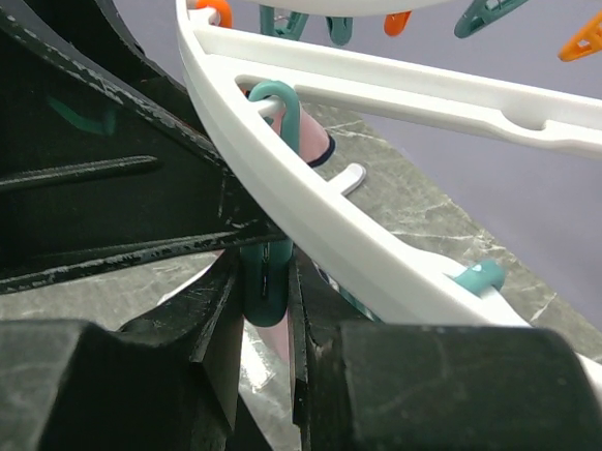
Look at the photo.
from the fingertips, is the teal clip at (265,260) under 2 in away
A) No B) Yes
B
